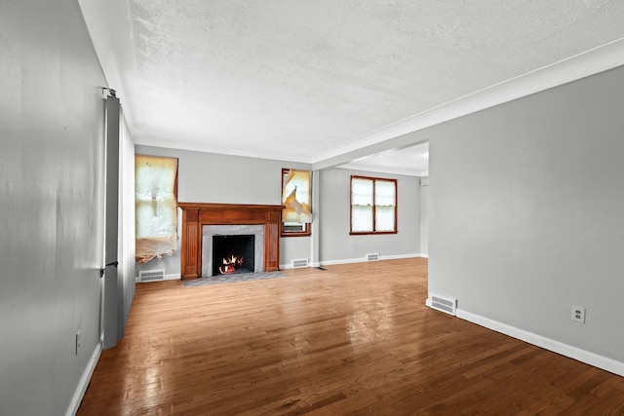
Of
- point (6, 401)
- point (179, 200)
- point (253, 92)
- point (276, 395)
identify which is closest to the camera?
point (6, 401)

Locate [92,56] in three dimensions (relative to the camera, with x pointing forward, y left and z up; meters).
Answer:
(2.32, 1.66, 1.15)

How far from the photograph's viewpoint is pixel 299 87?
331cm

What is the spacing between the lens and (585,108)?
2676mm

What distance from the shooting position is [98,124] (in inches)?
102

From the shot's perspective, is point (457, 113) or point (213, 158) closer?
point (457, 113)

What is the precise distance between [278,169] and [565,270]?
523cm

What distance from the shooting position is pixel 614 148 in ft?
8.23

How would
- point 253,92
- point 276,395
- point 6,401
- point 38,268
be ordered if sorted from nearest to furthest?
point 6,401 < point 38,268 < point 276,395 < point 253,92

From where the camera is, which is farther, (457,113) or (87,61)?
(457,113)

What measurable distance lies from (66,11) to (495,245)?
4037 millimetres

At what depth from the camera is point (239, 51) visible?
2598 millimetres

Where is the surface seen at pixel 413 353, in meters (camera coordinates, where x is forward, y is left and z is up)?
(2.75, -0.91, -1.30)

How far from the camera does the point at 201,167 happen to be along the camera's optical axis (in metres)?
5.98

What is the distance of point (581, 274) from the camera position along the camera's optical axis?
8.79ft

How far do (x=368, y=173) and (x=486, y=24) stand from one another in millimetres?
5931

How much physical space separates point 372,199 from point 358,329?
527cm

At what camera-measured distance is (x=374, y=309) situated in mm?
4004

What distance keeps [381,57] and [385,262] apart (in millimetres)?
5898

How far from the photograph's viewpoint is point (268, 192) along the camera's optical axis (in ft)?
21.9

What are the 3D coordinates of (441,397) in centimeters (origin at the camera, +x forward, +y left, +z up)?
(210, -88, -130)

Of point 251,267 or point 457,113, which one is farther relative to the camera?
point 251,267

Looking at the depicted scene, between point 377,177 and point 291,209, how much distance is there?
2.76 meters
